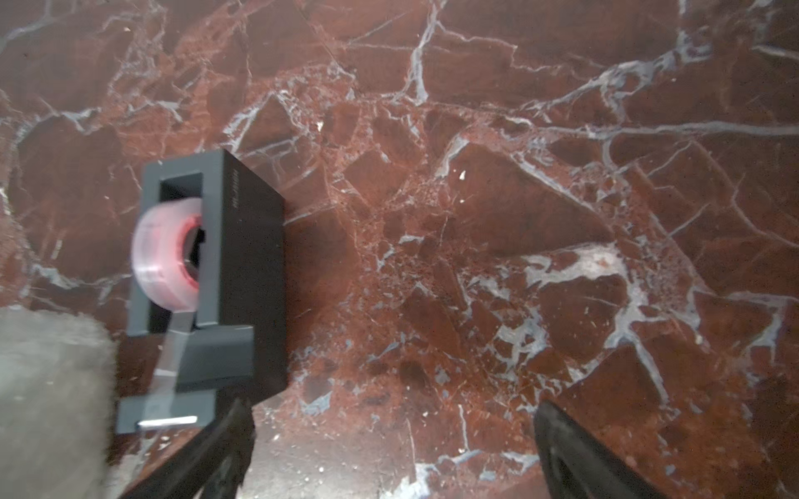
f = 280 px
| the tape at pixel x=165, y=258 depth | 11.2 centimeters |
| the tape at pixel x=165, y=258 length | 4.1 centimeters |
